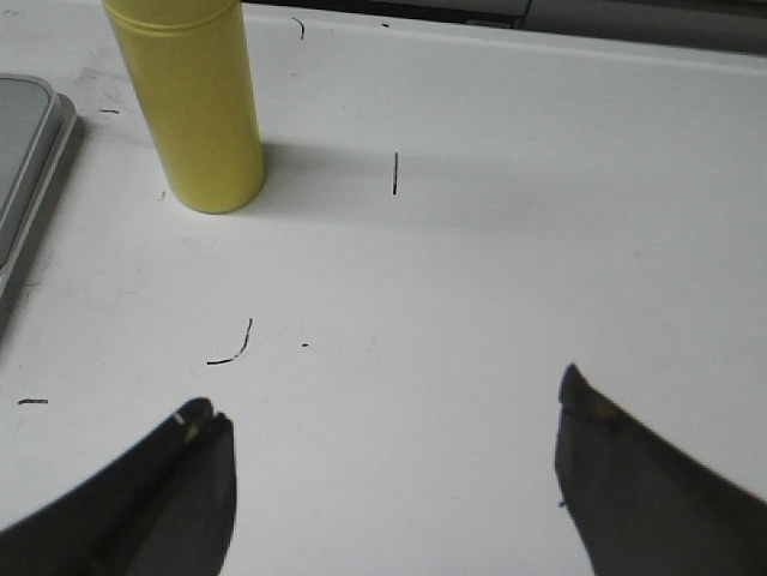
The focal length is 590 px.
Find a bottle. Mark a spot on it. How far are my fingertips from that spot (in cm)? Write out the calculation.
Where the fingertips would meet: at (395, 436), depth ≈ 11.7 cm
Bottle: at (182, 47), depth ≈ 27.4 cm
Ahead = object depth − fingertip depth = 27.4 − 11.7 = 15.7 cm
Right of the fingertips ≈ -9.4 cm
Down from the fingertips ≈ -13.6 cm
Distance = √(ahead² + right² + down²) = √(15.7² + (-9.4)² + (-13.6)²) = 22.8 cm
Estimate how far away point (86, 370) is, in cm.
33.3
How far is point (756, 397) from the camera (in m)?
0.360
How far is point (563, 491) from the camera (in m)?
0.111
